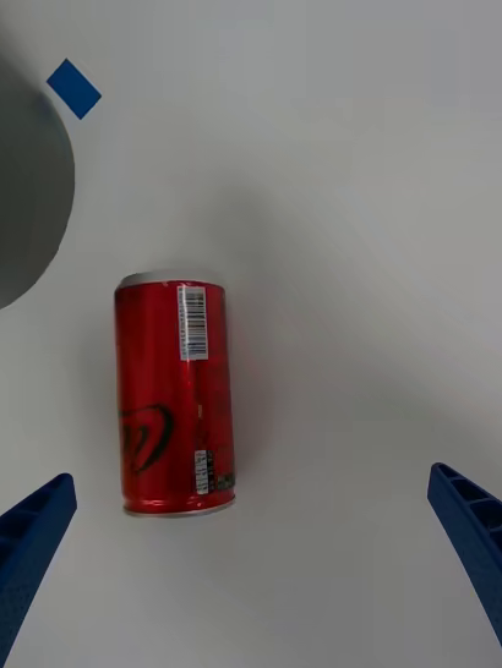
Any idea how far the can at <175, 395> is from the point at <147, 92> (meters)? 0.181 m
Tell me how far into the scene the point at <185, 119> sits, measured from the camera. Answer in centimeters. 26.6 cm
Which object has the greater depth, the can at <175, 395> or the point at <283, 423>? the point at <283, 423>
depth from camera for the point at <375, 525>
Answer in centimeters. 22.3 cm
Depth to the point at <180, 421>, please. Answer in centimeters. 20.0 cm
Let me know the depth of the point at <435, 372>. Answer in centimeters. 22.1 cm
